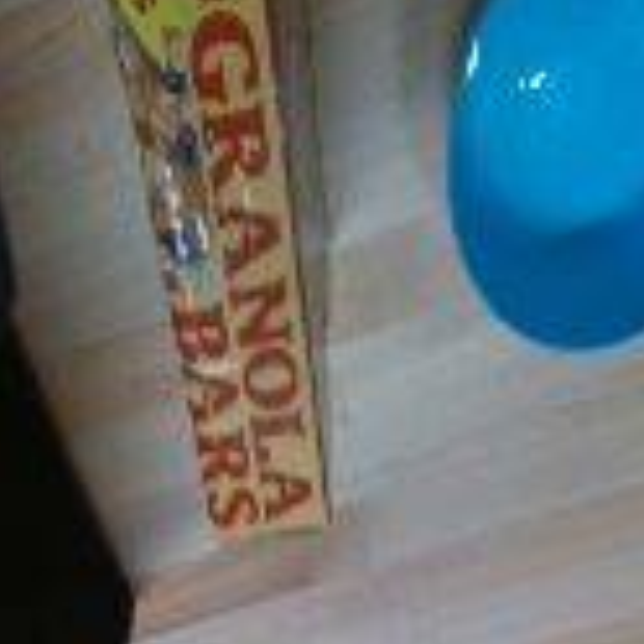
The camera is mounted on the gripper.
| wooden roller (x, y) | No wooden roller visible. |
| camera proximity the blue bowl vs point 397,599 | blue bowl |
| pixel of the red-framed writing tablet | Not visible. |
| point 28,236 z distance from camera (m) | 0.290 |
